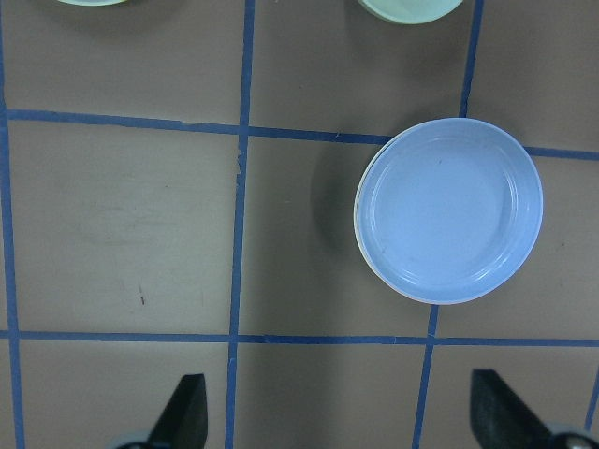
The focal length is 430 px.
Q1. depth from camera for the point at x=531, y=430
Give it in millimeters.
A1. 112 millimeters, roughly.

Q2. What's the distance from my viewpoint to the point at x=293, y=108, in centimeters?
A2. I'd say 46.9 centimeters.

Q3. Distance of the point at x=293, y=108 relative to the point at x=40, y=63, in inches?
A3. The distance is about 10.2 inches.

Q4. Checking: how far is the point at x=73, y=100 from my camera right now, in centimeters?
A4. I'd estimate 44.4 centimeters.

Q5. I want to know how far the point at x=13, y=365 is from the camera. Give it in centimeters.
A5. I'd say 49.1 centimeters.

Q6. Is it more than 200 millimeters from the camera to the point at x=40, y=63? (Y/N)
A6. Y

